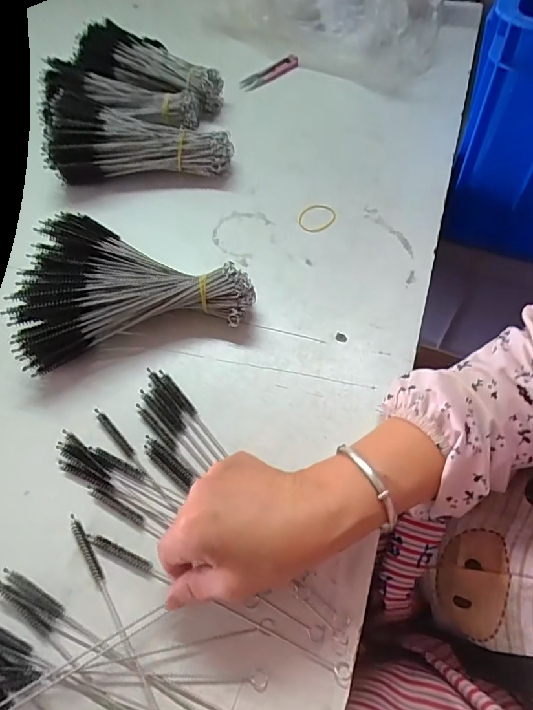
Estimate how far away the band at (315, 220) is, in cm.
50.2
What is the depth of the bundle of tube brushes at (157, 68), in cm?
60.5
